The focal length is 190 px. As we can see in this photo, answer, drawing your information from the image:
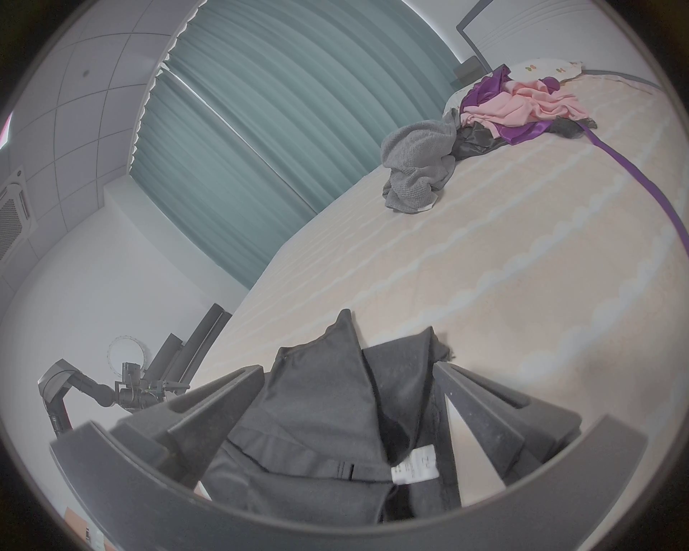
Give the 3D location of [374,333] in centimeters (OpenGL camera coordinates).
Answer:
(3.1, -6.0, -18.4)

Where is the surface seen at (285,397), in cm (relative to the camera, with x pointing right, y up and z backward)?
(-6.8, -14.1, -18.5)

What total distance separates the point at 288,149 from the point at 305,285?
4.674ft

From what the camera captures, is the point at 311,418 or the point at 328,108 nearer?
the point at 311,418

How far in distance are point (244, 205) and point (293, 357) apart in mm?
1955

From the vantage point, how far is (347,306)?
9.93 inches

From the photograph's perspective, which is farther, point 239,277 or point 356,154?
point 239,277

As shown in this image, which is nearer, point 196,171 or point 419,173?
point 419,173

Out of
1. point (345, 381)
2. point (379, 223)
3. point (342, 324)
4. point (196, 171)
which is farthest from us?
point (196, 171)

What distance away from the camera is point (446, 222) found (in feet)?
0.722

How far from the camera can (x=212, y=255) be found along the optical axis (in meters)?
2.209

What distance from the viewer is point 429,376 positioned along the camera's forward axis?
0.113 meters

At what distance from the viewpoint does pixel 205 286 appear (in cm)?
207.9

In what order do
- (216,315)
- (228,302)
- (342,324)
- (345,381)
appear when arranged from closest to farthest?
1. (345,381)
2. (342,324)
3. (216,315)
4. (228,302)

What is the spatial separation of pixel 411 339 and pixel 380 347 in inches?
1.18

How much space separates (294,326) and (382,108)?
1524 millimetres

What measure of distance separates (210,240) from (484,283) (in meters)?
2.679

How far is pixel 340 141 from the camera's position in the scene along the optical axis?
48.99 inches

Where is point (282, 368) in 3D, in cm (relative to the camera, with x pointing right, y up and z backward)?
(-8.1, -12.4, -22.5)

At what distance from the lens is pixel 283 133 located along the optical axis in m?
1.233

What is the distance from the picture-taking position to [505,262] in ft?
0.420

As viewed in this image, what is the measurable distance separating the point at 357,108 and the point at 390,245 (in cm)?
140.1

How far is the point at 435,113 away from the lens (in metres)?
1.016
